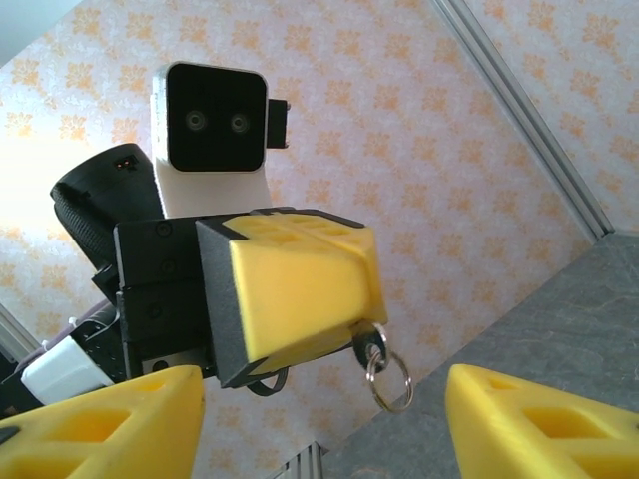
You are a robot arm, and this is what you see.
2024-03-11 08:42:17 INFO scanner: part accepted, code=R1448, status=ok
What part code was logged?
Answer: R1448
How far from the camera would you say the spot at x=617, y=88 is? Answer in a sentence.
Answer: The spot at x=617, y=88 appears at a camera distance of 55.4 cm.
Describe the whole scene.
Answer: A robot gripper with yellow fingers and a camera-like module on top has metal rings hanging from its tip. Two more yellow fingers show in the bottom corners of the tilted view. Behind are pale walls with an orange floral pattern and a grey surface on the right.
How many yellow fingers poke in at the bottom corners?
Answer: Two
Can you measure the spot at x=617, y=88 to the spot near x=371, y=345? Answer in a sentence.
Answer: The real-world distance between the spot at x=617, y=88 and the spot near x=371, y=345 is approximately 65.4 cm.
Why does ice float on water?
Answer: Ice floats because it is less dense than liquid water.
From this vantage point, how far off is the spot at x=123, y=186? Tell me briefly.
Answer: The depth of the spot at x=123, y=186 is 21.4 cm.
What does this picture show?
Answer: A black and yellow robot gripper with metal rings hanging from its tip, seen between two other yellow gripper fingers.
